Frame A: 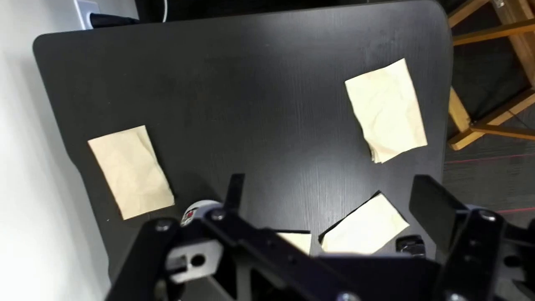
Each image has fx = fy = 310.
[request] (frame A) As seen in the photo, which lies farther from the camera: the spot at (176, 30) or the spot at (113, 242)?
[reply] spot at (113, 242)
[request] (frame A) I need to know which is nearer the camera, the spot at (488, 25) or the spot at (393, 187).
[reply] spot at (393, 187)
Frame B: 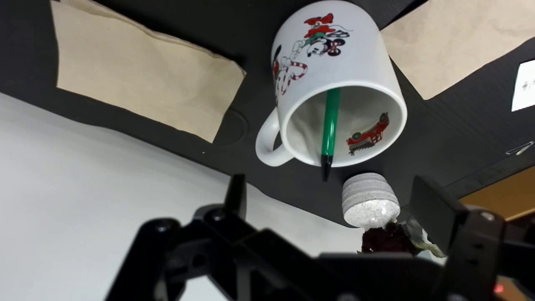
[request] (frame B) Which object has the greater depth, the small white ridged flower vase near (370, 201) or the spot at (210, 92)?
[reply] small white ridged flower vase near (370, 201)
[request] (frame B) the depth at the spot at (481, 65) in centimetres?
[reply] 30
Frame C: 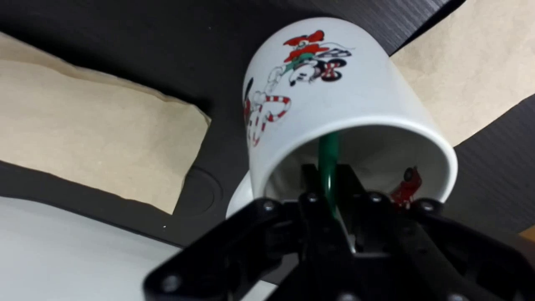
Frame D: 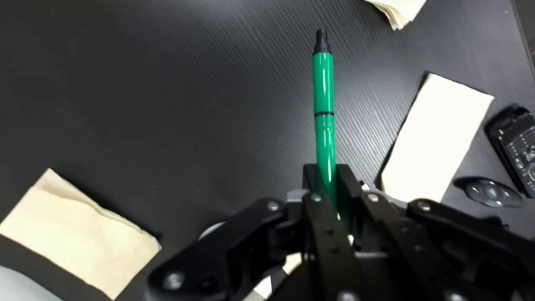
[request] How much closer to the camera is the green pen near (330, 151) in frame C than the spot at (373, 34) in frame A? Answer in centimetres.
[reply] 35
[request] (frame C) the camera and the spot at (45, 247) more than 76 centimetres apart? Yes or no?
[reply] no
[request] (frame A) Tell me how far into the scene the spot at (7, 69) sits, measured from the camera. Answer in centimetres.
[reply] 56
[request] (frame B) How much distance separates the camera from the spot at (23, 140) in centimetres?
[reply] 40
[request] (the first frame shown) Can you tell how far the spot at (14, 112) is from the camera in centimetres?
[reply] 57
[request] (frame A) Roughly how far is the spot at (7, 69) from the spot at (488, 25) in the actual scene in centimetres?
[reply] 178
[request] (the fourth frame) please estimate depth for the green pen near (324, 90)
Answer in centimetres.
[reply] 16
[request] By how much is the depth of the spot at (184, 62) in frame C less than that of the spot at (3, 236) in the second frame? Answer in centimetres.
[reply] 16
